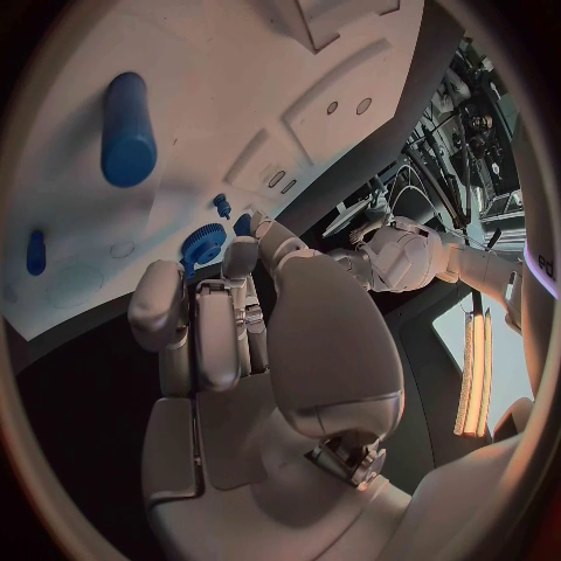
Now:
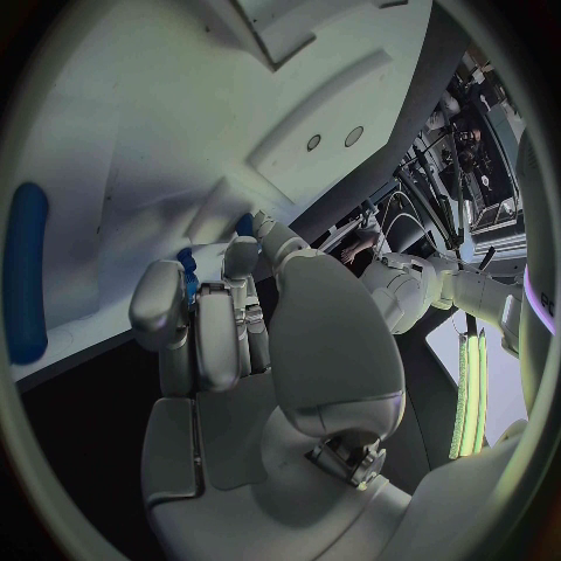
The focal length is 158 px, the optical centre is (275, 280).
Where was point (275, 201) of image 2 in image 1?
[297, 160]
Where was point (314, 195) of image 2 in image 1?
[330, 160]
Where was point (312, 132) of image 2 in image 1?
[331, 99]
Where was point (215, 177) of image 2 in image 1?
[257, 127]
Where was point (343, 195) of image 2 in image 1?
[353, 166]
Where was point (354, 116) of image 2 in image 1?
[364, 89]
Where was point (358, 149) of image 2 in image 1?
[367, 118]
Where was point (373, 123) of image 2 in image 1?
[379, 96]
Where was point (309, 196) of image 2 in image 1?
[325, 160]
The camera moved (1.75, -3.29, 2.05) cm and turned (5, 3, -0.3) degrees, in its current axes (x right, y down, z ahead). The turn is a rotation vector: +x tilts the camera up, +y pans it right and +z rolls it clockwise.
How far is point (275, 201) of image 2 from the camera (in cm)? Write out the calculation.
Same point in image 1: (297, 160)
Lens distortion: too large to triangulate
Depth ~ 14.5 cm
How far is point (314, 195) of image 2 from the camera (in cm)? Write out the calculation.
Same point in image 1: (330, 160)
Lens distortion: too large to triangulate
Depth ~ 18.7 cm
